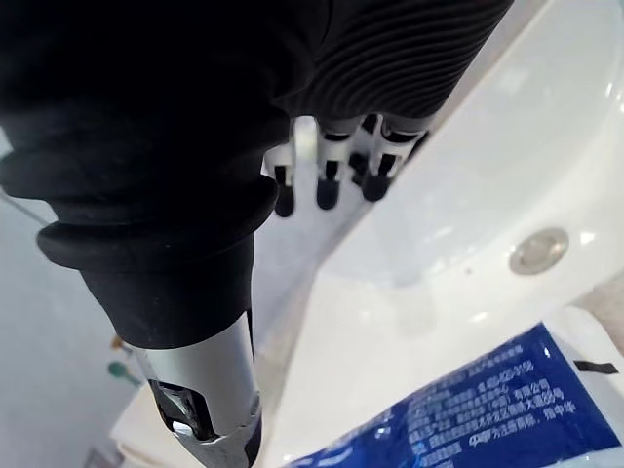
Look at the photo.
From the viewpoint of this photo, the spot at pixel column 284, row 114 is 6.1 centimeters away.
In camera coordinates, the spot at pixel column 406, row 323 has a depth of 39.6 centimeters.
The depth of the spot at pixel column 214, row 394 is 7.2 centimeters.
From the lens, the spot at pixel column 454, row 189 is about 35.3 centimeters away.
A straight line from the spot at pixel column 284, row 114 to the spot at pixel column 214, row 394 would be 6.6 centimeters long.
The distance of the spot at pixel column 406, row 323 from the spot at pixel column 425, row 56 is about 37.3 centimeters.
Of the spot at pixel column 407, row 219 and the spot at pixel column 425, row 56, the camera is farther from the spot at pixel column 407, row 219.
